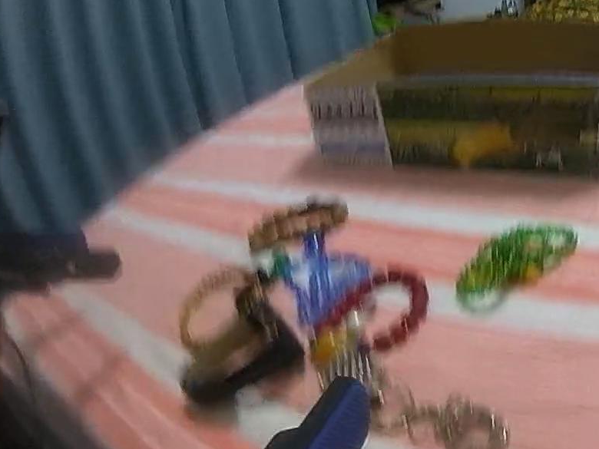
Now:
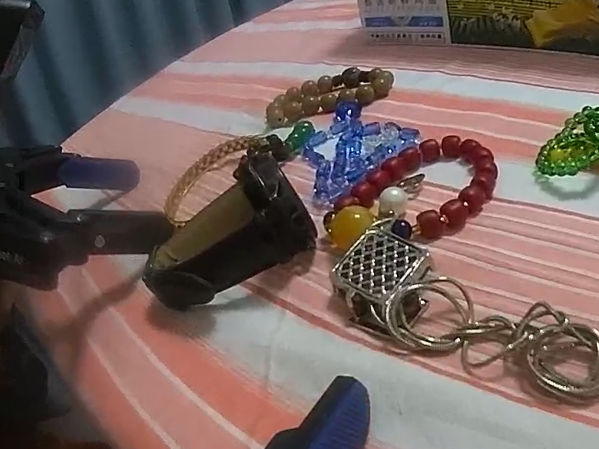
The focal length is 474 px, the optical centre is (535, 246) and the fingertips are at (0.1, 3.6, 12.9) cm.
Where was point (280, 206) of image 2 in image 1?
[274, 327]
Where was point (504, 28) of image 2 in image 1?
[435, 154]
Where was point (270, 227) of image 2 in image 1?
[269, 343]
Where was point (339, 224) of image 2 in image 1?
[320, 345]
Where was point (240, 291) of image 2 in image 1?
[255, 395]
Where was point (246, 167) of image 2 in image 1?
[242, 296]
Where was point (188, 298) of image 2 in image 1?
[213, 396]
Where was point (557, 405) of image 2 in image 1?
out of view
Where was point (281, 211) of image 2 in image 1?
[275, 331]
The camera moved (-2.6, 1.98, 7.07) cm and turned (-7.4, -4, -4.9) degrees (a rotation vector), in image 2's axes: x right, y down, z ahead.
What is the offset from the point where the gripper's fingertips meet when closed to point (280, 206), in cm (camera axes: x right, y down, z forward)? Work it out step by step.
In image 1: (274, 327)
Lens distortion: too large to triangulate
Depth by eye ≈ 13.8 cm
Right of the camera ≈ -8.3 cm
Down from the camera ≈ -1.3 cm
Offset = (right, down, depth) − fingertips = (-8.3, -1.3, 13.8) − (0.1, 3.6, 12.9) = (-8.4, -4.9, 0.9) cm
Would closing now pinch that exact spot? no
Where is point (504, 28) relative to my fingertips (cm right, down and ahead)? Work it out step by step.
In image 1: (435, 154)
Lens distortion: too large to triangulate
Depth by eye ≈ 30.1 cm
Right of the camera ≈ -2.1 cm
Down from the camera ≈ -15.0 cm
Offset = (right, down, depth) − fingertips = (-2.1, -15.0, 30.1) − (0.1, 3.6, 12.9) = (-2.2, -18.6, 17.2) cm
Would closing now pinch that exact spot? no
